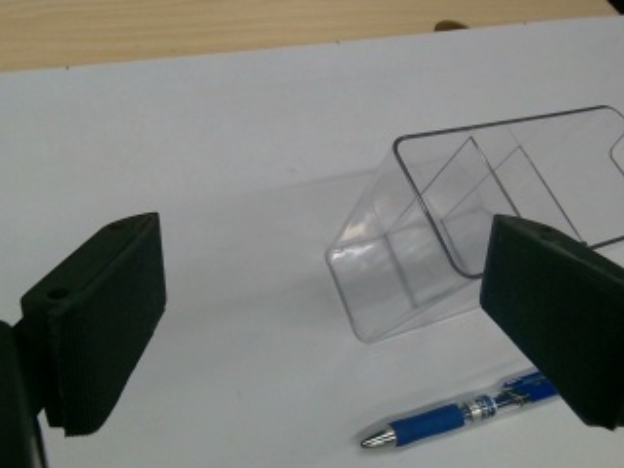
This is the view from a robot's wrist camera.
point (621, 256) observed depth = 12.0 inches
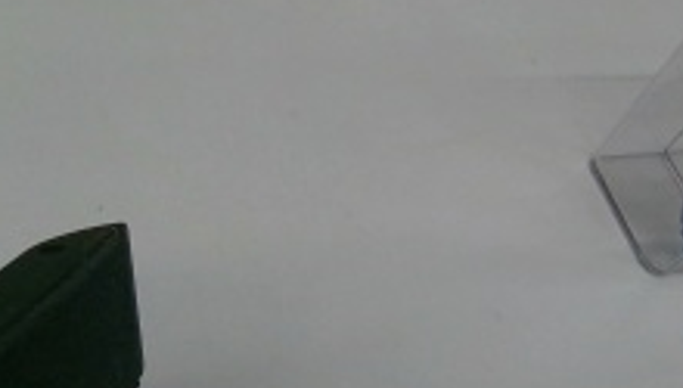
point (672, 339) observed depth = 9.1 inches
